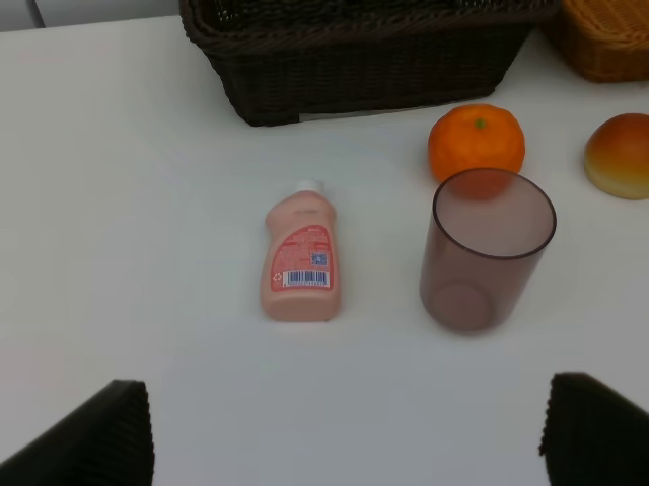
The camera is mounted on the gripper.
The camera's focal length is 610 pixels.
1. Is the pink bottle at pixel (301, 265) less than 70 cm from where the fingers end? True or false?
true
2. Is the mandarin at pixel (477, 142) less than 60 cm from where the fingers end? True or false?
true
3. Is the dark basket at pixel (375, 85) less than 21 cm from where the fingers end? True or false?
false
